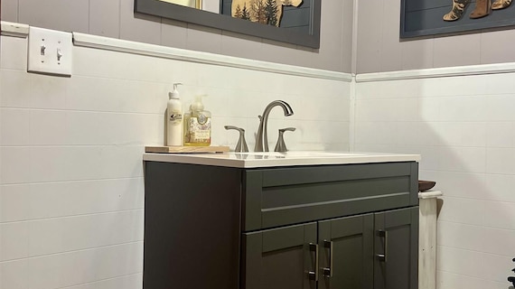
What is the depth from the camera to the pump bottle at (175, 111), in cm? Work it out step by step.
Edges: (174, 84), (174, 147)
Actual span across the view ≈ 21.6 cm
Apparent span = 147 − 84 = 63 px
Focal length ≈ 590 px
Distance = focal length × actual span / apparent span = 590 × 21.6 / 63 = 202.3 cm
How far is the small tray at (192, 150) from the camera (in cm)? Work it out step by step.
Edges: (144, 149), (230, 149)
Actual span across the view ≈ 28.8 cm
Apparent span = 230 − 144 = 86 px
Distance = focal length × actual span / apparent span = 590 × 28.8 / 86 = 197.6 cm
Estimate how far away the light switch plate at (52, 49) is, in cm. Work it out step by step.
Edges: (50, 29), (50, 75)
Actual span across the view ≈ 13.4 cm
Apparent span = 75 − 29 = 46 px
Distance = focal length × actual span / apparent span = 590 × 13.4 / 46 = 171.9 cm
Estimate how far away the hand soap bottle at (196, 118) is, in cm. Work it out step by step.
Edges: (197, 97), (197, 146)
Actual span across the view ≈ 17.5 cm
Apparent span = 146 − 97 = 49 px
Distance = focal length × actual span / apparent span = 590 × 17.5 / 49 = 210.7 cm
